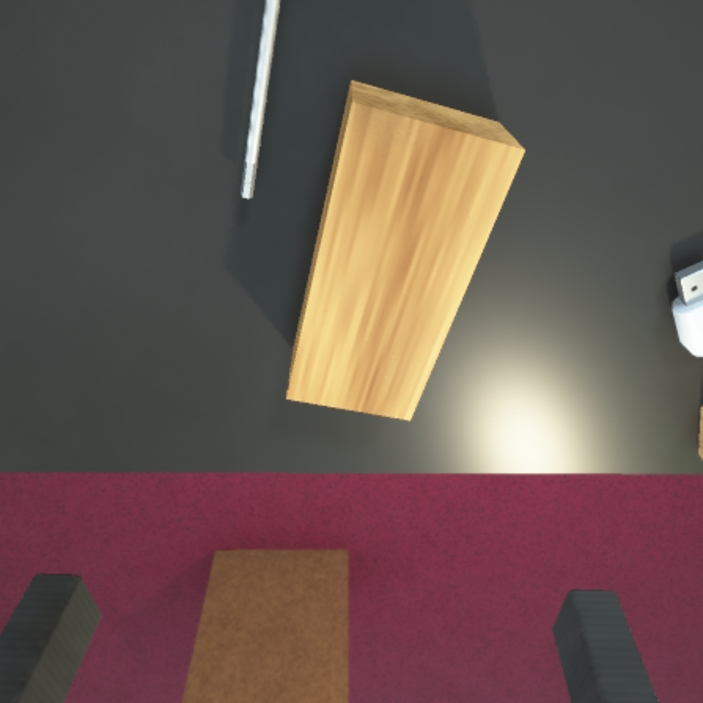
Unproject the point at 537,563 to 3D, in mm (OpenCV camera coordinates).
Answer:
(612, 702, 1690)

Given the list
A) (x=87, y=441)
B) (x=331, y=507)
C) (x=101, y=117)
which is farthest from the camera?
(x=331, y=507)

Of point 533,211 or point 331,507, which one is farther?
point 331,507

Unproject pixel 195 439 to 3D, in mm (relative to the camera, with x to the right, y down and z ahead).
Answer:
(-64, 37, 218)

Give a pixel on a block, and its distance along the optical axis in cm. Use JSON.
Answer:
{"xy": [395, 247], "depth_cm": 13.9}

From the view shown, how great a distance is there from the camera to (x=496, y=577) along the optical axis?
173.7 cm

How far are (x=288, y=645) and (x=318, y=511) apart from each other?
355 millimetres

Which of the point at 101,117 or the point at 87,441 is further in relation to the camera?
the point at 87,441

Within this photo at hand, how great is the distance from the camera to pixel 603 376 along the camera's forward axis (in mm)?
200

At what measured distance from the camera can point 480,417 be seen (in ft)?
0.696

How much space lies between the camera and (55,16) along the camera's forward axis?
13.3 centimetres

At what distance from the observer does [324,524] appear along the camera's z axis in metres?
1.553

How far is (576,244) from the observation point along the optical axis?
6.63 inches

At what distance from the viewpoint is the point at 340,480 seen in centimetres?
143.8

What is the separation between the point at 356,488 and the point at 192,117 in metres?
1.388

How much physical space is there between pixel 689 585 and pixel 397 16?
2218 millimetres

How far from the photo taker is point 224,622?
1.434m

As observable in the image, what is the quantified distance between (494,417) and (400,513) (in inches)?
54.82
